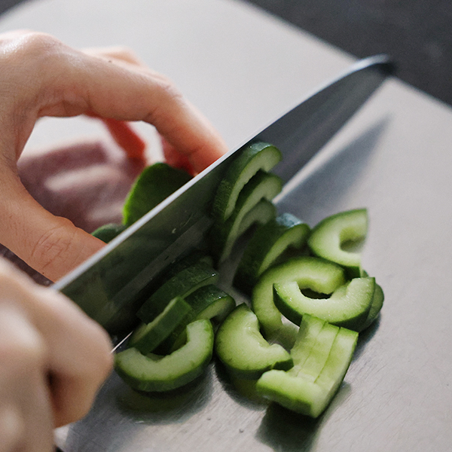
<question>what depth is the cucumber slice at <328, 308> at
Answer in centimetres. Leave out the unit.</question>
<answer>32.1</answer>
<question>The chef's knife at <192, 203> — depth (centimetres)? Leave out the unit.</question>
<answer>32.6</answer>
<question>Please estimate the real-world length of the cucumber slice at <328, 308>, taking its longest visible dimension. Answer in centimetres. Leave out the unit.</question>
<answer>3.9</answer>
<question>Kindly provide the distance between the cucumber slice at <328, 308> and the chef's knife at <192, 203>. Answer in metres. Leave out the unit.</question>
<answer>0.070</answer>
